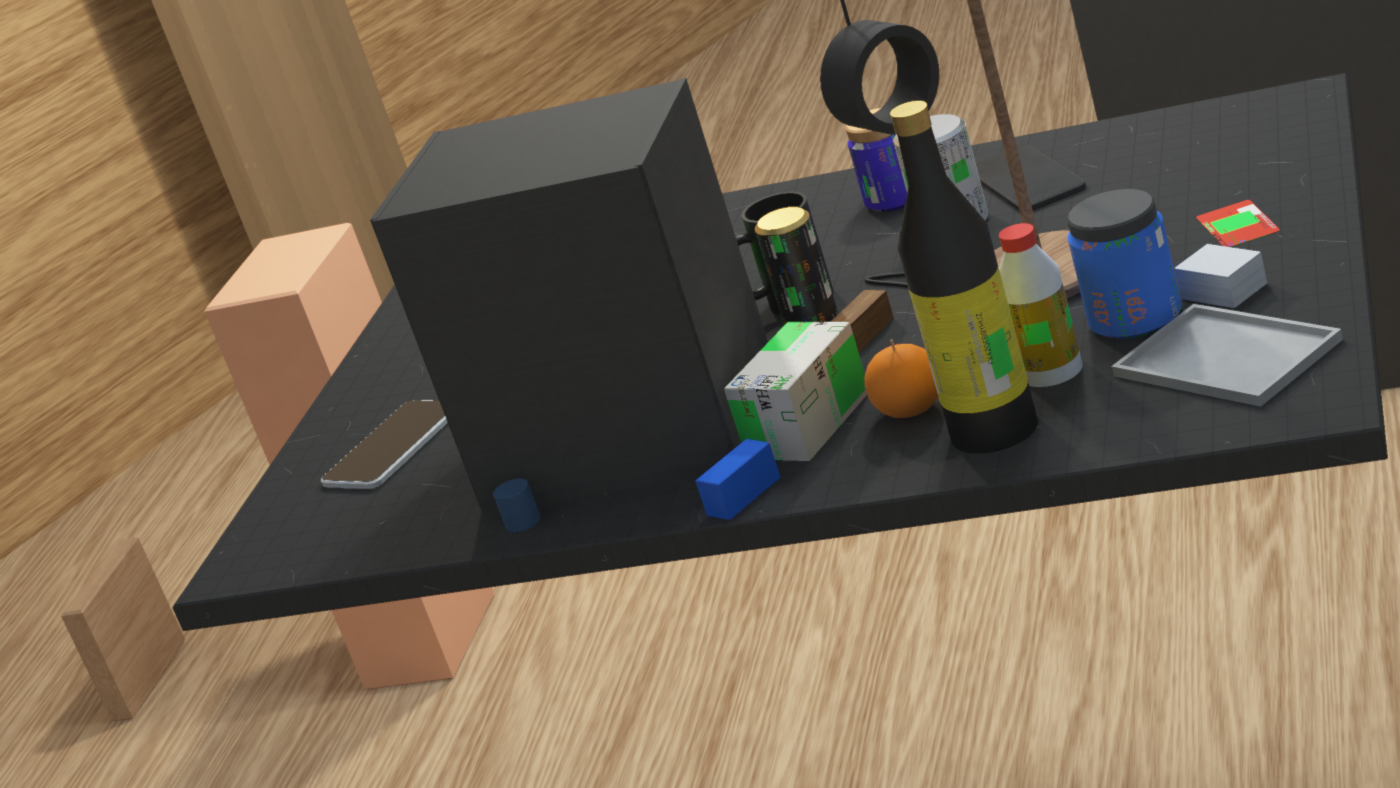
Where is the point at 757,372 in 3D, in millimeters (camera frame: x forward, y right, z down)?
(2063, 51, -19)

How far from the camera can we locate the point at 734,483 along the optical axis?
1.996 metres

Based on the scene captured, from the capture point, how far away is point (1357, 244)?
2.112 metres

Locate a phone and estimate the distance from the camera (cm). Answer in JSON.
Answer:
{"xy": [388, 446], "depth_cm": 231.0}

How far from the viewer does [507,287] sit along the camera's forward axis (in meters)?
2.022

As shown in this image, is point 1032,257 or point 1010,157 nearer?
point 1032,257

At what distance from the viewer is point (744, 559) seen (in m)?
3.582

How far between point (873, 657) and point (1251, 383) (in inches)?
54.04

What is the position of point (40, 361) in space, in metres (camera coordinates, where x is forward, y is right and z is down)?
(4.414, -1.242, -0.061)

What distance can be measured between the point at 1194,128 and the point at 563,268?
79.3 cm

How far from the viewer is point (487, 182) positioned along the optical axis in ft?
6.622

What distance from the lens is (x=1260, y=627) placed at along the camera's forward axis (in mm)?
3045

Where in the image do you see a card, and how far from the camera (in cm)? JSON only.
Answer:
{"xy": [1237, 224], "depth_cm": 221.7}

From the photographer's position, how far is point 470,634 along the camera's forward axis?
141.64 inches

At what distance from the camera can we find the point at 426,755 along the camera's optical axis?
3.353 meters

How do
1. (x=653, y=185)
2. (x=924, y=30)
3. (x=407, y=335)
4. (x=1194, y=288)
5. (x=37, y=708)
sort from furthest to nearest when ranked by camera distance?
(x=924, y=30), (x=37, y=708), (x=407, y=335), (x=1194, y=288), (x=653, y=185)

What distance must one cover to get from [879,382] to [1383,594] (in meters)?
1.259

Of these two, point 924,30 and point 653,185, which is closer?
point 653,185

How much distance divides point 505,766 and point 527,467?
4.101ft
